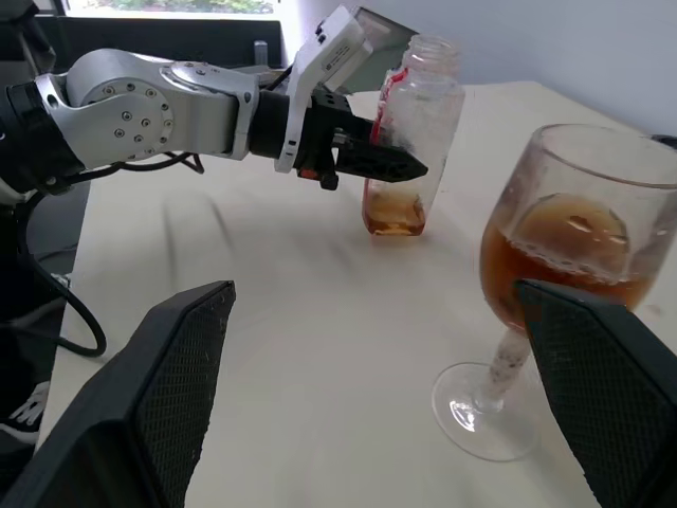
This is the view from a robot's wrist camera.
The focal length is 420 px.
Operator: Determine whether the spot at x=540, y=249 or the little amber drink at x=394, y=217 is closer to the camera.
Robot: spot at x=540, y=249
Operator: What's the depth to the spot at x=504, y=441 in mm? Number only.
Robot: 243
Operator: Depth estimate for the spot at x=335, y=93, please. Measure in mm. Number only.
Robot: 330
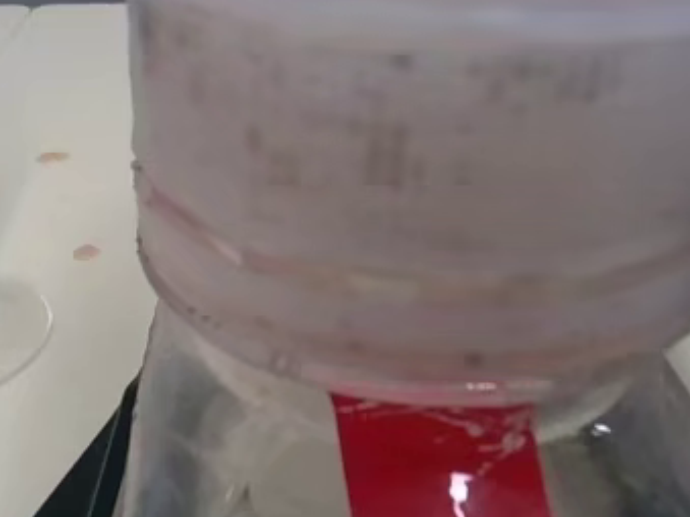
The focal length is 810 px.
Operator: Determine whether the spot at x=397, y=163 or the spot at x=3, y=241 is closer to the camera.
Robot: spot at x=397, y=163
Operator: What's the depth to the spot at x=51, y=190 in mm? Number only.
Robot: 370
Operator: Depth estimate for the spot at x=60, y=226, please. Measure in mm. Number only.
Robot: 344
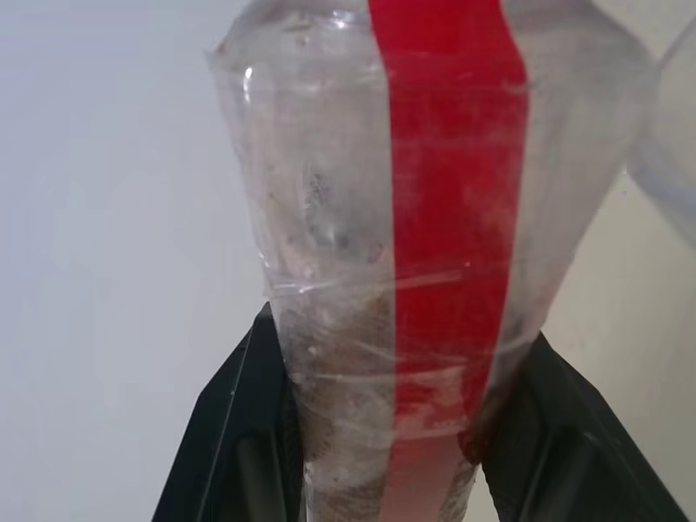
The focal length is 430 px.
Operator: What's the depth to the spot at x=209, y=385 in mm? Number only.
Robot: 65
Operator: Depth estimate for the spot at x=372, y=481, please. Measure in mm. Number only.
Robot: 69
